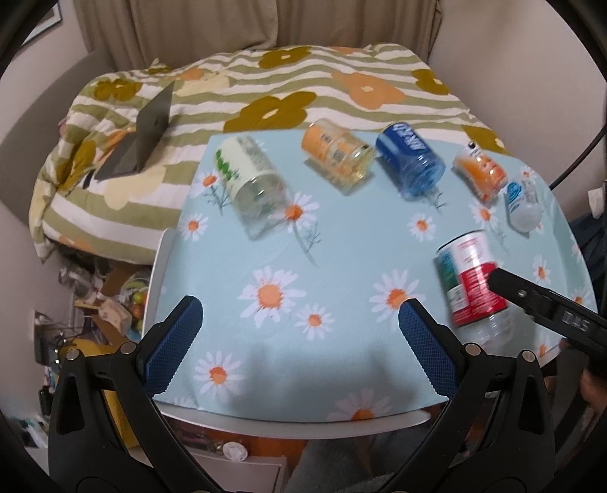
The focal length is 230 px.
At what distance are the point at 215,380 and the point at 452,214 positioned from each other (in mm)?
349

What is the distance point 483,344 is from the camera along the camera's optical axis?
188mm

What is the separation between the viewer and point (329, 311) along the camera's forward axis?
222 millimetres

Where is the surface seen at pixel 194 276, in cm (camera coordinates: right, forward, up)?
(-11.9, 23.8, -4.9)

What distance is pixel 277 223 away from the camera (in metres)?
0.271

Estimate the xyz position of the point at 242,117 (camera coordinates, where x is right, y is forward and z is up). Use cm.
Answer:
(-19.1, 68.0, 37.3)

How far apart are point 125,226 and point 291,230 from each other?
0.593m

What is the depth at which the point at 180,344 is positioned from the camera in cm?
8.1

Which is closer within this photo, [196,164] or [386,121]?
[196,164]

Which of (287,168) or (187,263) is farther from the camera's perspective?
(287,168)

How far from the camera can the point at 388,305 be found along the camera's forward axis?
222mm

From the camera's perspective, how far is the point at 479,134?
19.43 inches

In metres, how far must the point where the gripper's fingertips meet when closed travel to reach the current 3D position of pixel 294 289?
0.106

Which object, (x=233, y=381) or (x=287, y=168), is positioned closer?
(x=233, y=381)

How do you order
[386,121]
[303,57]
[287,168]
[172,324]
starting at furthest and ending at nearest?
1. [303,57]
2. [386,121]
3. [287,168]
4. [172,324]

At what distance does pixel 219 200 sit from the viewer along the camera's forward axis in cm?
28.8

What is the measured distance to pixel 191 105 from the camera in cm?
73.3

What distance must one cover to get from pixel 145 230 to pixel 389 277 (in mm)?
639

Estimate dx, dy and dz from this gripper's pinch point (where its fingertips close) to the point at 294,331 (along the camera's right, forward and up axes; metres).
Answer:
(-0.006, 0.082, -0.061)

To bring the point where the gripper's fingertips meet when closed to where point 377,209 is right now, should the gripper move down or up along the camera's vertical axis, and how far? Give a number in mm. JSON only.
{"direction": "up", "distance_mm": 63}

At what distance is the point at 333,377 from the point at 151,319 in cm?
18.5

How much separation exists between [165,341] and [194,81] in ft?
3.584

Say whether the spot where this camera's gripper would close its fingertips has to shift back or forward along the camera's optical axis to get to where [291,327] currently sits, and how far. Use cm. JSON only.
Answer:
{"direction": "forward", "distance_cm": 8.4}

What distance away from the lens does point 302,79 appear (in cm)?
73.2

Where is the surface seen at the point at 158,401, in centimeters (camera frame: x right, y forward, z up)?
(-15.4, 16.5, -18.2)

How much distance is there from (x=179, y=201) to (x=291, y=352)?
1.656 ft

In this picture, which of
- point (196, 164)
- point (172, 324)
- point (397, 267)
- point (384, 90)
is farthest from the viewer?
point (384, 90)
